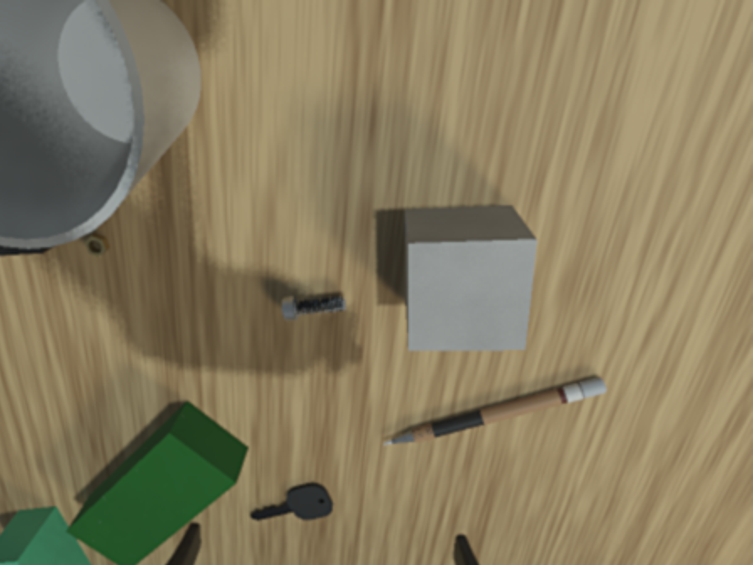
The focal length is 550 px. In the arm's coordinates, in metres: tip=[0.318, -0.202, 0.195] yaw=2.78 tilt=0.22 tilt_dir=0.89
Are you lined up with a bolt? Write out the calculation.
Bolt: pixel (310, 306)
Going straight down, the gripper lands at: (351, 340)
Offset right in the image ≈ -0.021 m
Offset up in the image ≈ 0.022 m
Image right, in the arm's axes = (cos(yaw), sin(yaw)) = (cos(2.78), sin(2.78)) = (-0.935, 0.354)
Image up, in the arm's axes = (-sin(yaw), cos(yaw)) = (-0.354, -0.935)
Move = offset right · image right + offset up · image up = -0.021 · (-0.935, 0.354) + 0.022 · (-0.354, -0.935) = (0.012, -0.028) m
Goal = tip + move = (0.318, -0.202) + (0.012, -0.028) = (0.330, -0.230) m
Distance to move = √(0.012² + (-0.028)²) = 0.030 m
Lined up (within 0.02 m)? 0.030 ≥ 0.02, so no
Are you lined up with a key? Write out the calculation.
Key: pixel (300, 503)
Going straight down, the gripper lands at: (351, 340)
Offset right in the image ≈ -0.027 m
Offset up in the image ≈ -0.116 m
Image right, in the arm's axes = (cos(yaw), sin(yaw)) = (cos(2.78), sin(2.78)) = (-0.935, 0.354)
Image up, in the arm's axes = (-sin(yaw), cos(yaw)) = (-0.354, -0.935)
Move = offset right · image right + offset up · image up = -0.027 · (-0.935, 0.354) + (-0.116) · (-0.354, -0.935) = (0.066, 0.099) m
Goal = tip + move = (0.318, -0.202) + (0.066, 0.099) = (0.384, -0.103) m
Distance to move = √(0.066² + 0.099²) = 0.119 m
Lined up (within 0.02 m)? 0.119 ≥ 0.02, so no
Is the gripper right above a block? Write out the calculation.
Block: pixel (160, 488)
Going straight down, the gripper lands at: (351, 340)
Offset right in the image ≈ -0.102 m
Offset up in the image ≈ -0.088 m
Image right, in the arm's axes = (cos(yaw), sin(yaw)) = (cos(2.78), sin(2.78)) = (-0.935, 0.354)
Image up, in the arm's axes = (-sin(yaw), cos(yaw)) = (-0.354, -0.935)
Move = offset right · image right + offset up · image up = -0.102 · (-0.935, 0.354) + (-0.088) · (-0.354, -0.935) = (0.127, 0.046) m
Goal = tip + move = (0.318, -0.202) + (0.127, 0.046) = (0.445, -0.156) m
Distance to move = √(0.127² + 0.046²) = 0.135 m
Lined up (within 0.02 m)? 0.135 ≥ 0.02, so no
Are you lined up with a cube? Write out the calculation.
Cube: pixel (468, 278)
Going straight down, the gripper lands at: (351, 340)
Offset right in the image ≈ 0.045 m
Offset up in the image ≈ 0.058 m
Image right, in the arm's axes = (cos(yaw), sin(yaw)) = (cos(2.78), sin(2.78)) = (-0.935, 0.354)
Image up, in the arm's axes = (-sin(yaw), cos(yaw)) = (-0.354, -0.935)
Move = offset right · image right + offset up · image up = 0.045 · (-0.935, 0.354) + 0.058 · (-0.354, -0.935) = (-0.063, -0.038) m
Goal = tip + move = (0.318, -0.202) + (-0.063, -0.038) = (0.255, -0.240) m
Distance to move = √((-0.063)² + (-0.038)²) = 0.074 m
Lined up (within 0.02 m)? 0.074 ≥ 0.02, so no
